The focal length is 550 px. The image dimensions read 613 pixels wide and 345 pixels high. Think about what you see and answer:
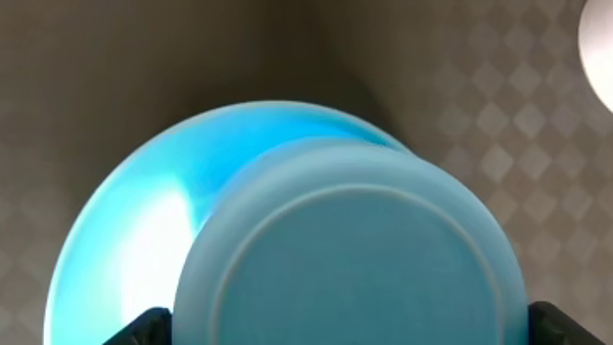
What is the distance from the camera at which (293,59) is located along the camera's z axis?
8.22 inches

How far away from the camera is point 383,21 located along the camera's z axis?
217 millimetres

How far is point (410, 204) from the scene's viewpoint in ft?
0.30

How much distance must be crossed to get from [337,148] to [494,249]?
0.104ft

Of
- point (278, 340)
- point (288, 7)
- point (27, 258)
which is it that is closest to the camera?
point (278, 340)

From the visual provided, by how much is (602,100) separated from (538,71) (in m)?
0.03

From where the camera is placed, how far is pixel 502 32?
0.741 feet

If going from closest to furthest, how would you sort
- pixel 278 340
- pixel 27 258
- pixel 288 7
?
1. pixel 278 340
2. pixel 27 258
3. pixel 288 7

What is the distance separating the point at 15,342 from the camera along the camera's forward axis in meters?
0.18

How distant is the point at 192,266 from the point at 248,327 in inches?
0.52

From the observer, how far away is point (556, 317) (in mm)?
84

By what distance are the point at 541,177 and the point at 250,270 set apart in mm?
171

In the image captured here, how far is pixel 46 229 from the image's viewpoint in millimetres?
188

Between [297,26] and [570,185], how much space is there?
0.430ft

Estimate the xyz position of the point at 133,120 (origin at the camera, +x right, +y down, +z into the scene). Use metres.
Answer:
(-0.060, -0.019, 0.196)

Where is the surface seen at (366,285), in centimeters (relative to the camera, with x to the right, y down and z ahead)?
(1.0, 1.8, 9.0)

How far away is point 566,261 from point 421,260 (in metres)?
0.16

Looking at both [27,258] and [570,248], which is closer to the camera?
[27,258]

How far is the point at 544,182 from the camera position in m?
0.22

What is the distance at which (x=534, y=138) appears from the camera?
8.78 inches

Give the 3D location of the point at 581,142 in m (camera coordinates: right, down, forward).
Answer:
(0.118, -0.013, 0.227)

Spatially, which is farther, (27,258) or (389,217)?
(27,258)

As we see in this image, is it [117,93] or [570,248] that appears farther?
[570,248]
